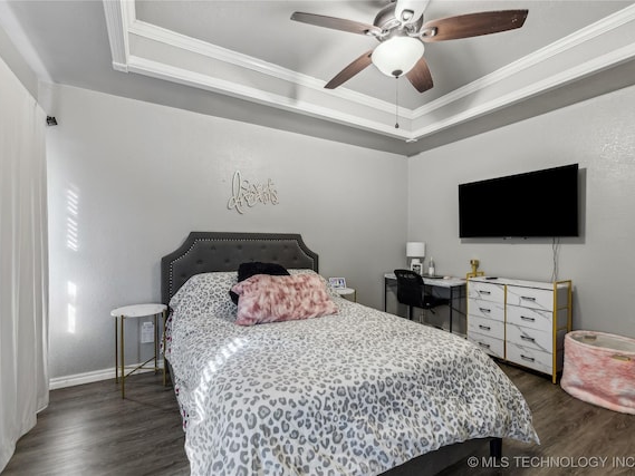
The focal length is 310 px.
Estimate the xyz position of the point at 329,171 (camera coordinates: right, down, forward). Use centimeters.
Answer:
(15, -81, 378)

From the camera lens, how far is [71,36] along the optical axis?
1.93 m

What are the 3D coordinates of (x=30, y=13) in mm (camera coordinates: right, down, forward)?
(-1610, -1259, 1733)

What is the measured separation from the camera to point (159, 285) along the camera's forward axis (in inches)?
110

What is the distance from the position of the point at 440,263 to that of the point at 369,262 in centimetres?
91

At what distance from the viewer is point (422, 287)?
3453 millimetres

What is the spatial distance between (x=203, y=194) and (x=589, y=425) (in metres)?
3.45

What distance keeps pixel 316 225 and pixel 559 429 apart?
8.75 feet

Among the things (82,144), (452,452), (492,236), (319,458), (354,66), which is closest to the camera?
(319,458)

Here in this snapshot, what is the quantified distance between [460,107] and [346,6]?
171 centimetres

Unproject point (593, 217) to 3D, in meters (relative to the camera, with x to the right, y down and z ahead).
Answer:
(2.40, -0.18, 2.75)

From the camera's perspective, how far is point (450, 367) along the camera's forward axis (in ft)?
5.06

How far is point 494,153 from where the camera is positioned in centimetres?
346

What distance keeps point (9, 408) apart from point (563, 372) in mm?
3816

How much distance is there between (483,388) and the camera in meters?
1.58

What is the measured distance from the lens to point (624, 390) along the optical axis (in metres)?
2.22

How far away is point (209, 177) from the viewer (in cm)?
302

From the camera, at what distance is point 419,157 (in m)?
4.33

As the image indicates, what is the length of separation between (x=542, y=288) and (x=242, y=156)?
3.03 meters

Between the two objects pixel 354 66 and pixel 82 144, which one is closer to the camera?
pixel 354 66

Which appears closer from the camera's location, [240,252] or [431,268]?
[240,252]

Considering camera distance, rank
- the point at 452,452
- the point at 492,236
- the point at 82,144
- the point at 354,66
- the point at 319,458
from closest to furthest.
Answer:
the point at 319,458, the point at 452,452, the point at 354,66, the point at 82,144, the point at 492,236
